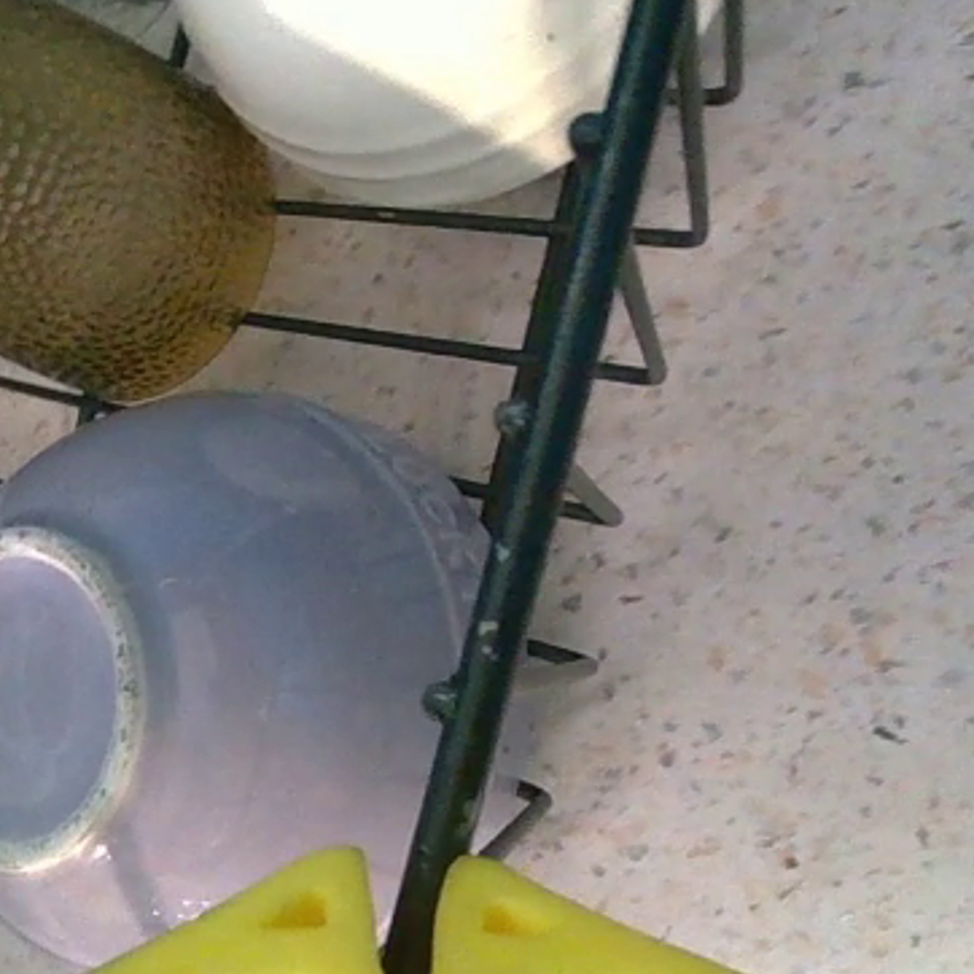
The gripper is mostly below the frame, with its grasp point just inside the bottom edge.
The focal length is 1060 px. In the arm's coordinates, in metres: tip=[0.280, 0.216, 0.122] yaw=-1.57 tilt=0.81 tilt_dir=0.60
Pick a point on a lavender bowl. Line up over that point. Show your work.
Lavender bowl: at (248, 663)
Where the gripper would land: (733, 825)
Offset right in the image ≈ -0.046 m
Offset up in the image ≈ 0.027 m
Image right, in the arm's axes = (cos(yaw), sin(yaw)) = (cos(-1.57), sin(-1.57)) = (0.001, -1.000)
Image up, in the arm's axes = (-sin(yaw), cos(yaw)) = (1.000, 0.001)
Move = offset right · image right + offset up · image up = -0.046 · (0.001, -1.000) + 0.027 · (1.000, 0.001) = (0.027, 0.046) m
Target = tip + move = (0.280, 0.216) + (0.027, 0.046) = (0.307, 0.262) m
Distance to move = √(0.027² + 0.046²) = 0.053 m
Lined up already (within 0.02 m)? 0.053 ≥ 0.02, so no
